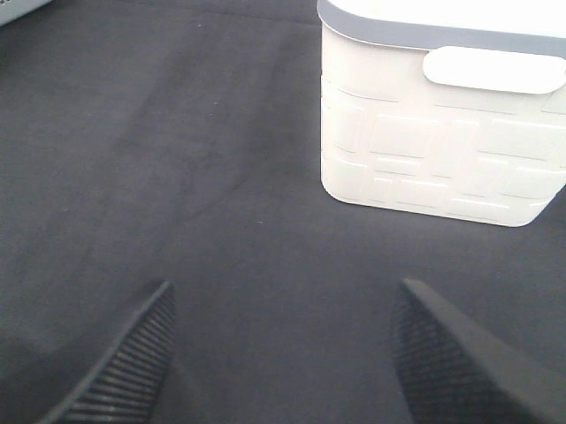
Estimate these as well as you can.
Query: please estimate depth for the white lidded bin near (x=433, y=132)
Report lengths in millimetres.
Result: 350 millimetres
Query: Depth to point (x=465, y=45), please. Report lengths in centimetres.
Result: 28.8 centimetres
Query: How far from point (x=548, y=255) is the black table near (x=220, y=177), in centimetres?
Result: 32.7 centimetres
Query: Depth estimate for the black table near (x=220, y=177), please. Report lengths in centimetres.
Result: 46.7 centimetres
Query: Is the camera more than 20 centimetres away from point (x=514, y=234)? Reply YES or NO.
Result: YES
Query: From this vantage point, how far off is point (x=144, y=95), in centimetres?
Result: 54.7 centimetres
